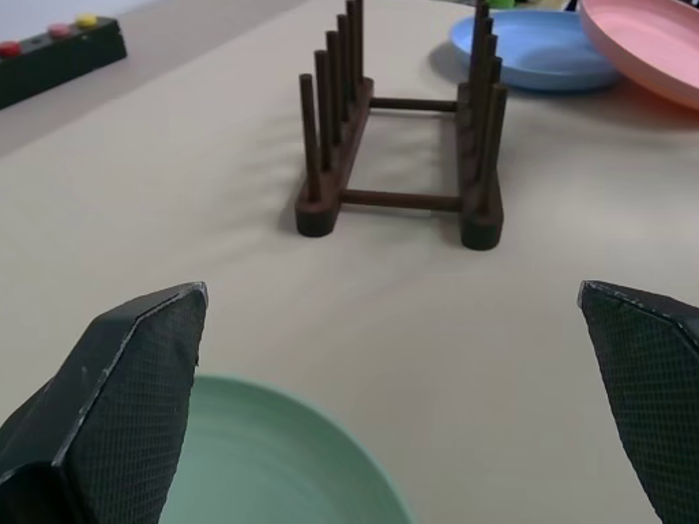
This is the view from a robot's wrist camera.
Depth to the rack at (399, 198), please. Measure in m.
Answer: about 0.341 m
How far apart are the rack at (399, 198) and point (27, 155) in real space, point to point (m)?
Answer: about 0.309 m
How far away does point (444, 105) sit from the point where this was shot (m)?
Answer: about 0.453 m
